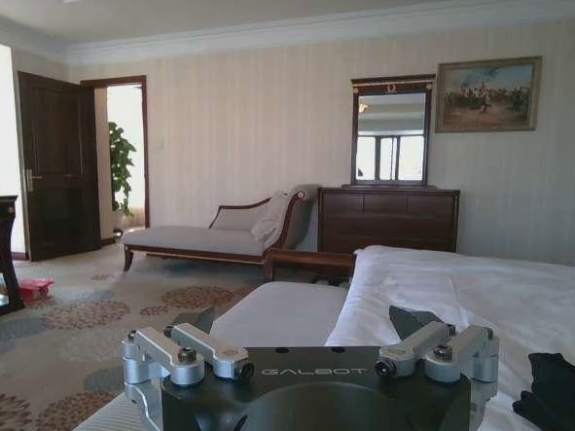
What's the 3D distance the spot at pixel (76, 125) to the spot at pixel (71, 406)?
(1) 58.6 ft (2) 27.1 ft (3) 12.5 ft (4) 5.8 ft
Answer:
3
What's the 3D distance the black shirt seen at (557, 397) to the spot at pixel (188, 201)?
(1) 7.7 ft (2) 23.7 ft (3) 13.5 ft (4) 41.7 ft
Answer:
3
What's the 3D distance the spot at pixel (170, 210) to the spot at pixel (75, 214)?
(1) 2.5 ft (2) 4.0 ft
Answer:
2
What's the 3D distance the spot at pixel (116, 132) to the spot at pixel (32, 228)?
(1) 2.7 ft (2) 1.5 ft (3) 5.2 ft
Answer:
3
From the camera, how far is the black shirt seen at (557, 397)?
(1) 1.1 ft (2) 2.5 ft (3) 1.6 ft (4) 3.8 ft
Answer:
3
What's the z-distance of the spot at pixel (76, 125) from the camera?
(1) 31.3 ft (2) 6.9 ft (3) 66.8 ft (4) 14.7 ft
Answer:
4
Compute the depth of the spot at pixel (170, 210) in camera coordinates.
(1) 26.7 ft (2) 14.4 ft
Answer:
2
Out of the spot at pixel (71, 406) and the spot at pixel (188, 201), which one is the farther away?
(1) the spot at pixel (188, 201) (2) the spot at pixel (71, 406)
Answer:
1
